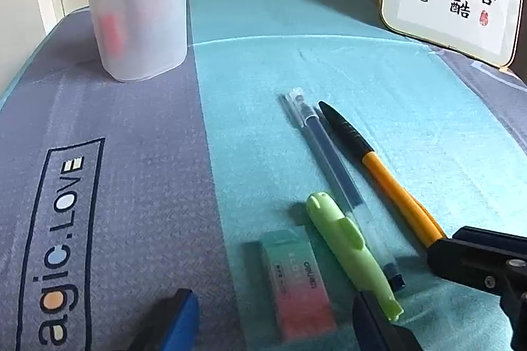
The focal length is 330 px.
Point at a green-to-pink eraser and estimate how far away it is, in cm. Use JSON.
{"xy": [298, 282], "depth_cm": 12.3}
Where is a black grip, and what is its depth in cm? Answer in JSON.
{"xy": [348, 132], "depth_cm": 18.5}
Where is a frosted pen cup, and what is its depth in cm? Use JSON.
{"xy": [141, 13], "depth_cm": 17.1}
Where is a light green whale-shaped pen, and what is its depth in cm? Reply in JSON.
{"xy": [351, 252], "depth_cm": 13.2}
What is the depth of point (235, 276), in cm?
13.2
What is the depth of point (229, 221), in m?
0.15
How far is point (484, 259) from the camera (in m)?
0.11
